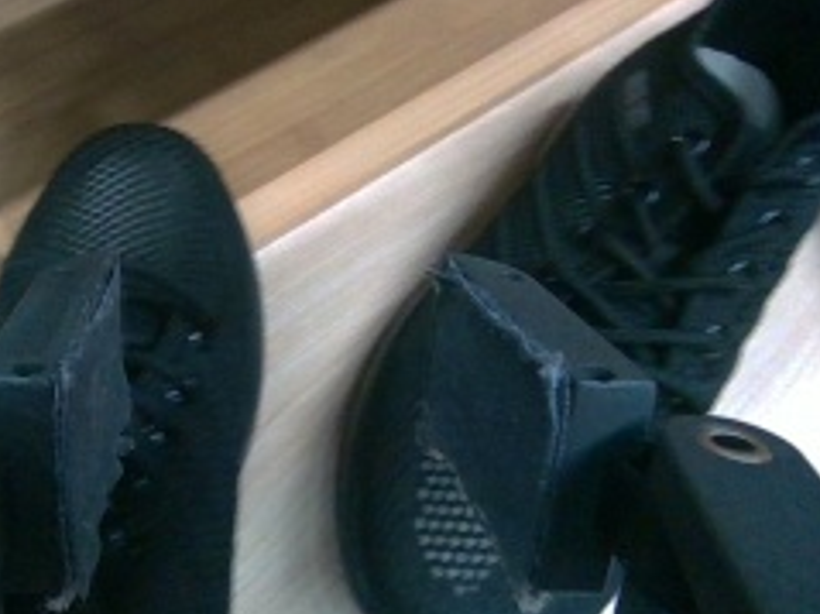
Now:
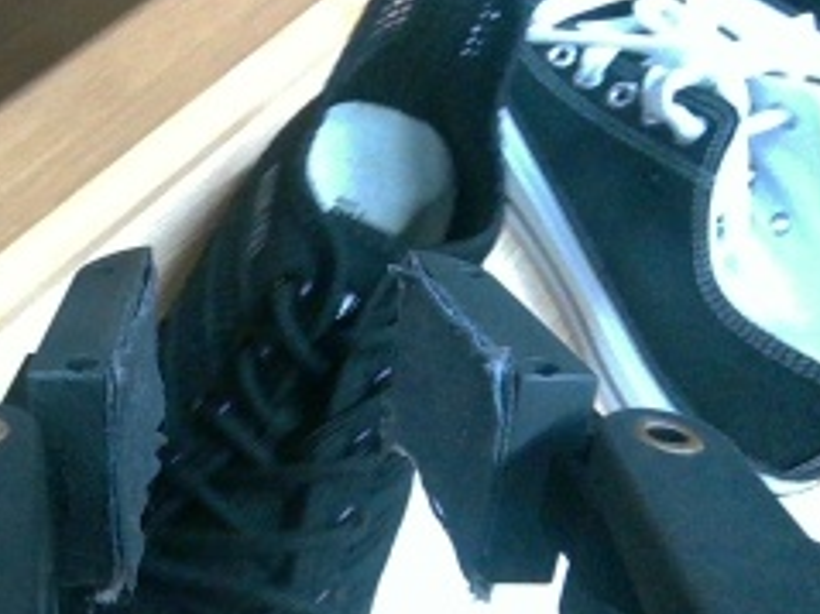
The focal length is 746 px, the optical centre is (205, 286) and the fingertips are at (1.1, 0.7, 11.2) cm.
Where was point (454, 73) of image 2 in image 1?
out of view
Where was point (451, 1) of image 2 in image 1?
out of view
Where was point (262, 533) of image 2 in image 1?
[638, 330]
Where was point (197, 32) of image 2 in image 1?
out of view
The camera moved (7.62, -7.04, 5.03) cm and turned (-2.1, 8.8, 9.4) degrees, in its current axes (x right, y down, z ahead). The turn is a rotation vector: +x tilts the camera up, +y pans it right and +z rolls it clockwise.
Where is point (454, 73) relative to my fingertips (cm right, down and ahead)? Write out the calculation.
In image 1: out of view, so can't triangulate
Estimated depth ≈ 20.9 cm
Right of the camera = (x - centre x) × depth / focal length = (454 - 205) × 20.9 / 746 = 7.0 cm
Down from the camera = (y - centre y) × depth / focal length = (73 - 286) × 20.9 / 746 = -6.0 cm
From the fingertips = (right, down, depth) - fingertips = (7.0, -6.0, 20.9) - (1.1, 0.7, 11.2) = (5.9, -6.7, 9.7) cm
Is that point where the fingertips would close? no
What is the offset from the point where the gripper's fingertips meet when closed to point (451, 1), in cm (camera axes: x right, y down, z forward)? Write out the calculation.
In image 1: out of view, so can't triangulate
Estimated depth ≈ 20.4 cm
Right of the camera = (x - centre x) × depth / focal length = (451 - 205) × 20.4 / 746 = 6.7 cm
Down from the camera = (y - centre y) × depth / focal length = (1 - 286) × 20.4 / 746 = -7.8 cm
From the fingertips = (right, down, depth) - fingertips = (6.7, -7.8, 20.4) - (1.1, 0.7, 11.2) = (5.6, -8.5, 9.2) cm
Is that point where the fingertips would close? no
